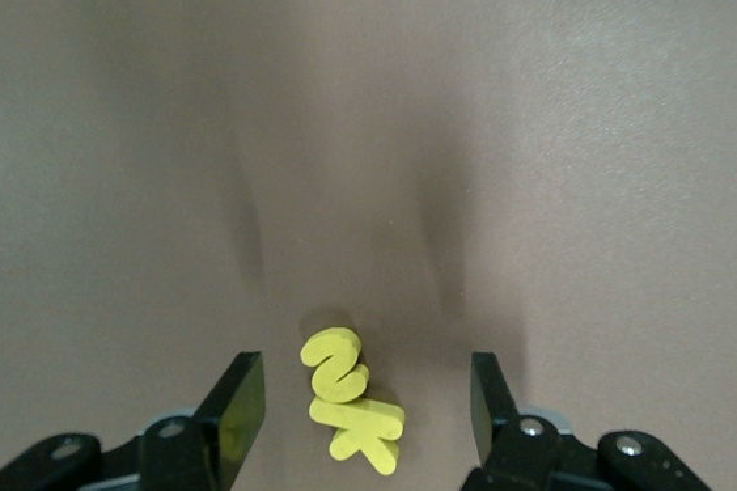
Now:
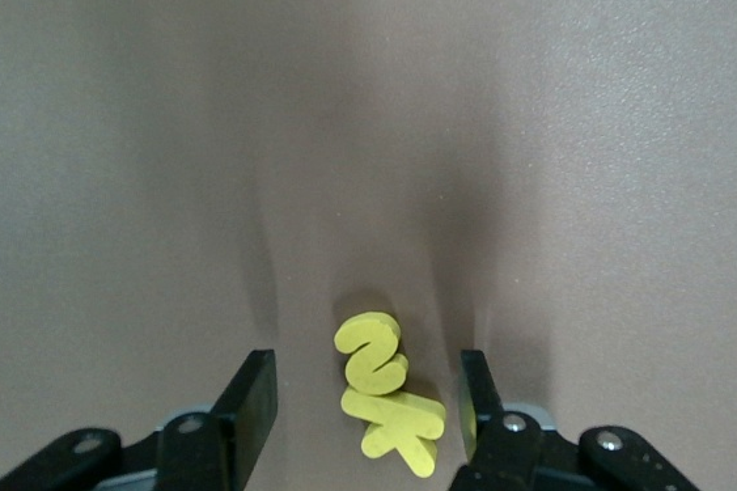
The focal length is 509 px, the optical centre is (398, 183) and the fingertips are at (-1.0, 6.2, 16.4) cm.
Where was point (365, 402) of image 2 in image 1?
[331, 410]
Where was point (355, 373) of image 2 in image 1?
[320, 384]
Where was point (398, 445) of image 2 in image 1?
[363, 447]
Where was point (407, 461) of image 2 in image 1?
[371, 461]
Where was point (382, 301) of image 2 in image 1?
[343, 317]
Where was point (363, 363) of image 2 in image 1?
[327, 374]
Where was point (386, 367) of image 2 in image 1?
[348, 377]
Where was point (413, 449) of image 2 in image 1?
[376, 450]
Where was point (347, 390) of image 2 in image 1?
[314, 400]
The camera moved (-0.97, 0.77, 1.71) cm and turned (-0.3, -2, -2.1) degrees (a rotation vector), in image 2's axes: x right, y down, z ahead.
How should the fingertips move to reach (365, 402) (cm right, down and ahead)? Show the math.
Match in image 1: (331, 410)
Lens distortion: small
Without the rotation = (331, 410) rotated by (0.3, 2, 2.1) degrees = (341, 404)
Disparity in x = 341 - 365 = -24 px
Pixels from centre = 341 - 398 = -57 px
Depth = (focal length × move right - pixels from centre × move ahead) / disparity = (509 × (-0.97) - (-57) × 1.71) / (-24) = (-493.73 - (-97.47)) / (-24) = -396.26 / (-24) = 16.5 cm
Right of the camera = (x - centre x) × depth / focal length = (365 - 398) × 16.5 / 509 = -1.1 cm
Down from the camera = (y - centre y) × depth / focal length = (402 - 183) × 16.5 / 509 = 7.1 cm
From the fingertips = (right, down, depth) - fingertips = (-1.1, 7.1, 16.5) - (-1.0, 6.2, 16.4) = (-0.1, 0.9, 0.1) cm
Between the fingers? yes
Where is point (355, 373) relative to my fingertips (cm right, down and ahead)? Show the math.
Match in image 1: (320, 384)
Lens distortion: small
Without the rotation = (320, 384) rotated by (0.3, 2, 2.1) degrees = (331, 377)
Disparity in x = 331 - 355 = -24 px
Pixels from centre = 331 - 398 = -67 px
Depth = (focal length × move right - pixels from centre × move ahead) / disparity = (509 × (-0.97) - (-67) × 1.71) / (-24) = (-493.73 - (-114.57)) / (-24) = -379.16 / (-24) = 15.8 cm
Right of the camera = (x - centre x) × depth / focal length = (355 - 398) × 15.8 / 509 = -1.3 cm
Down from the camera = (y - centre y) × depth / focal length = (373 - 183) × 15.8 / 509 = 5.9 cm
From the fingertips = (right, down, depth) - fingertips = (-1.3, 5.9, 15.8) - (-1.0, 6.2, 16.4) = (-0.3, -0.3, -0.6) cm
Between the fingers? yes
